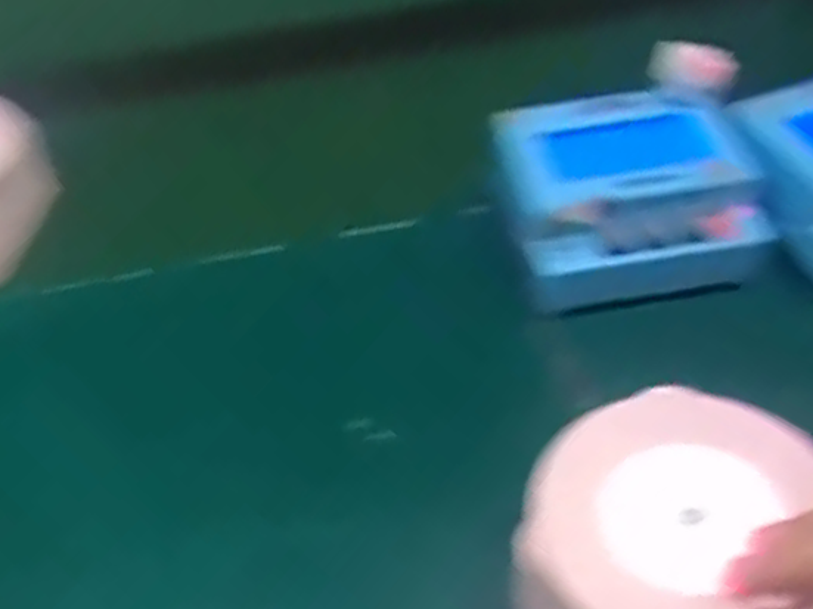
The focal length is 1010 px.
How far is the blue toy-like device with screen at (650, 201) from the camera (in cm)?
47.0
